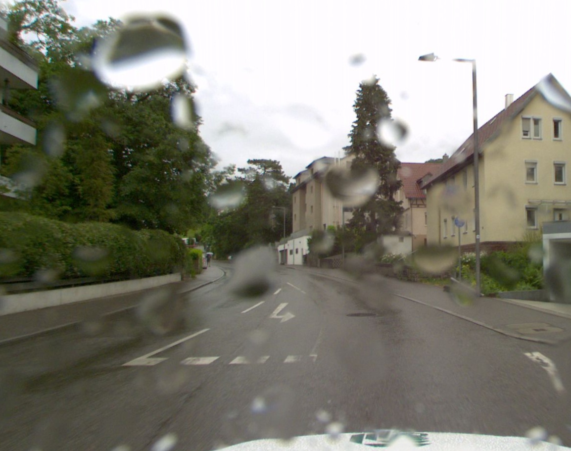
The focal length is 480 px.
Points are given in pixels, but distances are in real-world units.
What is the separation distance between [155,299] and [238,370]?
12873 mm

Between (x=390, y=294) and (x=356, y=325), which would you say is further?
(x=390, y=294)

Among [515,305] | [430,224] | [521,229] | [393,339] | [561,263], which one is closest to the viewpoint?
[393,339]

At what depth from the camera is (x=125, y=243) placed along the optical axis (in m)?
19.2

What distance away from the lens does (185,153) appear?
89.8ft

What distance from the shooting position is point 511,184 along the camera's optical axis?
91.6ft

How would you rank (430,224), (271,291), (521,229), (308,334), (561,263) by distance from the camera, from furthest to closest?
(430,224), (521,229), (271,291), (561,263), (308,334)

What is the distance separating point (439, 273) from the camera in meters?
23.1

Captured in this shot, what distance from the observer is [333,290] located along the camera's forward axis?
21338 millimetres

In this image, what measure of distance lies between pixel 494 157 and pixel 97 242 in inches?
879

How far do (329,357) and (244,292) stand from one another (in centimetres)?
1489

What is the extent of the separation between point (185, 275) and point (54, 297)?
1415 cm

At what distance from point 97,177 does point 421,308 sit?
15.6m

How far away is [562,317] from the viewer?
933 centimetres

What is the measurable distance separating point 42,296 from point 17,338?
443cm

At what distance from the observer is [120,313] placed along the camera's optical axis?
14934 mm

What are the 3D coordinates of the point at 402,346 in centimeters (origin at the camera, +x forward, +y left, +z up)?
(765, -196, -198)

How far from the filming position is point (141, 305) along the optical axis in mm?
16873

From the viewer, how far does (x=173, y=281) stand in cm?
2692

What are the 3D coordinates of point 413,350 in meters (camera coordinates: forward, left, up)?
(7.29, -2.05, -1.95)

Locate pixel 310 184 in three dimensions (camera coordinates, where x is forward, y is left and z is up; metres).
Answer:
(70.31, -4.12, 5.83)

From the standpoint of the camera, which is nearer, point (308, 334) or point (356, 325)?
point (308, 334)

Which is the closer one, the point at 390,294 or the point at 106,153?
the point at 390,294
